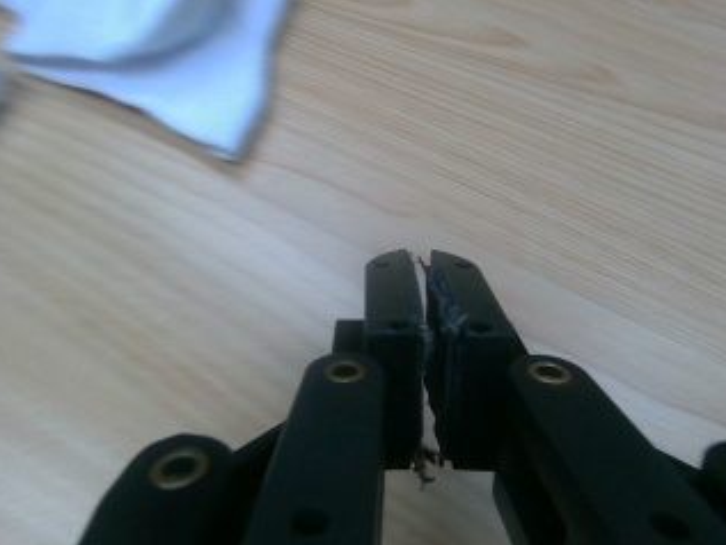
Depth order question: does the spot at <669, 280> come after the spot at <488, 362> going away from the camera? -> Yes
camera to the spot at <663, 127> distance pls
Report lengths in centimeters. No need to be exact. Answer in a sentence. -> The camera sees the spot at <663, 127> at a depth of 17 cm.
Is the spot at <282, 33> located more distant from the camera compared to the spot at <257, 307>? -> Yes
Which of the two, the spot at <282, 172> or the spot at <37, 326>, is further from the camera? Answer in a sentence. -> As for the spot at <282, 172> and the spot at <37, 326>, the farther away is the spot at <282, 172>.
